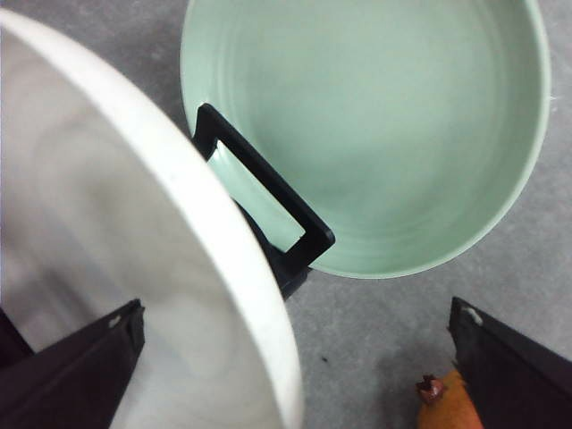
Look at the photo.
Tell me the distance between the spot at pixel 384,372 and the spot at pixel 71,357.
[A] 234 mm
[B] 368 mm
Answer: A
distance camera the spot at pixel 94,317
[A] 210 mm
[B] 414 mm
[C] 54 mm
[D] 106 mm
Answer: A
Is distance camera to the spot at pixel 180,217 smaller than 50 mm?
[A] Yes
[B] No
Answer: B
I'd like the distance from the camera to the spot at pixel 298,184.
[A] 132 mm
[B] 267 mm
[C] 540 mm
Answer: B
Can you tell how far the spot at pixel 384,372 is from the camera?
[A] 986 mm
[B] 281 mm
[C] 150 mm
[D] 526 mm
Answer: B
